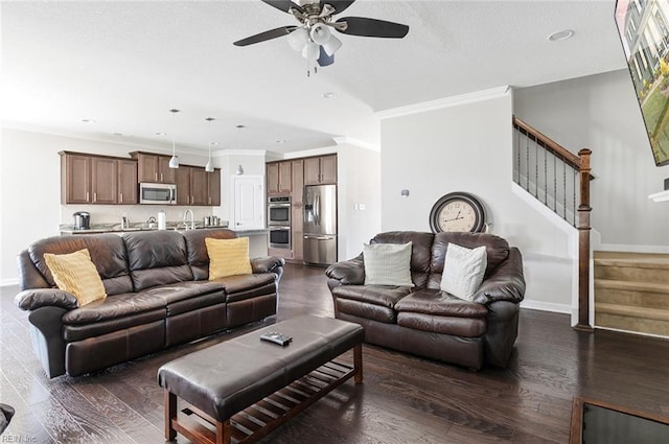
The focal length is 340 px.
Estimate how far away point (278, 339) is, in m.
2.065
